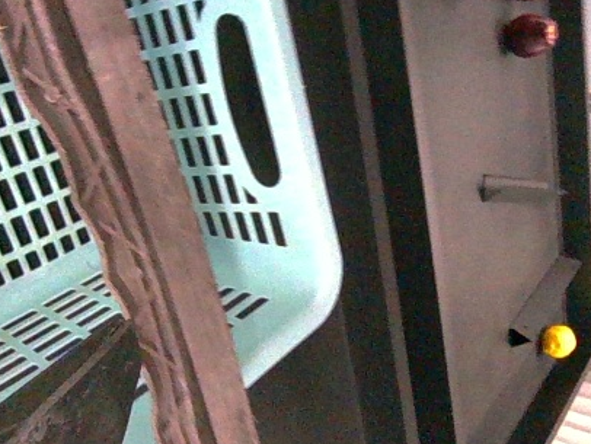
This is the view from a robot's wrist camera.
farther of the point at column 258, row 51 and the brown handle bar near column 117, row 207	point at column 258, row 51
the point at column 173, row 178 camera distance (centimeters)	14.7
the point at column 50, row 98 camera range (centimeters)	13.5
the point at column 387, row 339 camera range (centimeters)	68.3
how much farther the point at column 10, row 320 is than the point at column 156, row 415 (centimeters)	23.9
the point at column 184, row 331 camera range (centimeters)	15.8
estimated 3D distance, the point at column 258, row 51 to the brown handle bar near column 117, row 207 (centimeters)	22.1
